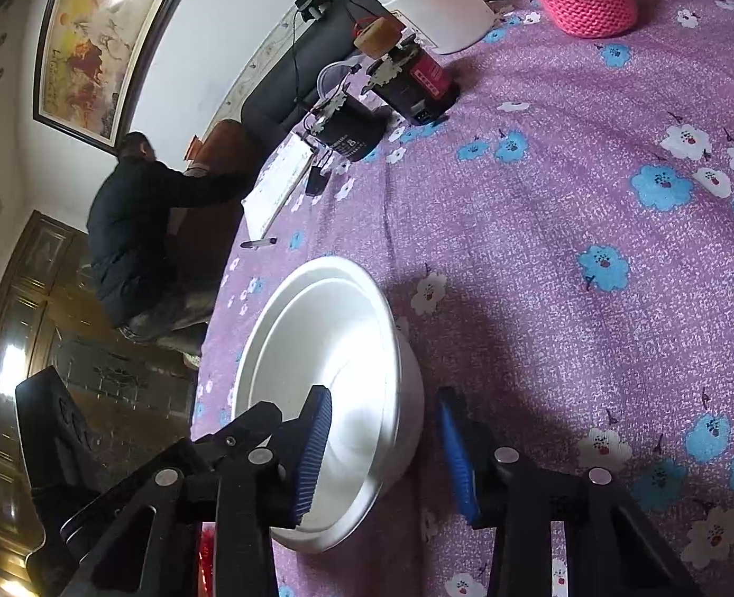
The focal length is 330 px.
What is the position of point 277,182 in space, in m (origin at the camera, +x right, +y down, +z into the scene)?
(-0.145, -0.188, 0.493)

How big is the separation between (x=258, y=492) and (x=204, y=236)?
147.8 centimetres

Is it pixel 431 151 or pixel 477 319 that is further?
pixel 431 151

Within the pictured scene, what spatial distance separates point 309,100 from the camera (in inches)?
48.37

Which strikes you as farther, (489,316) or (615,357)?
(489,316)

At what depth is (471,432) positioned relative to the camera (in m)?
0.087

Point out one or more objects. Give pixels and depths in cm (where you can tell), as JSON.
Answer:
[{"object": "bowls", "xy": [330, 348], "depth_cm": 21.0}, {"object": "white jar", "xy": [430, 4]}, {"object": "person", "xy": [134, 232]}]

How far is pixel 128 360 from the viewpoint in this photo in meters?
2.480

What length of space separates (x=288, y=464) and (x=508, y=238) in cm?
13.7

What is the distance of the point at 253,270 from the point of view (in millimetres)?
434

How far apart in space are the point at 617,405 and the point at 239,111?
2007 mm

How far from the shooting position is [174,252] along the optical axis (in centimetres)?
120.6

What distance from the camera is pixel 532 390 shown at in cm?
11.6

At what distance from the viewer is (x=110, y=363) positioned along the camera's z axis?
7.663ft

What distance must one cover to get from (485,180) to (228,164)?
1640mm

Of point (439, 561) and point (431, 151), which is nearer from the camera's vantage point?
point (439, 561)

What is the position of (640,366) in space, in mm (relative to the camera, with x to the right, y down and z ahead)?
(99, 24, 85)

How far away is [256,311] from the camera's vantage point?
370mm
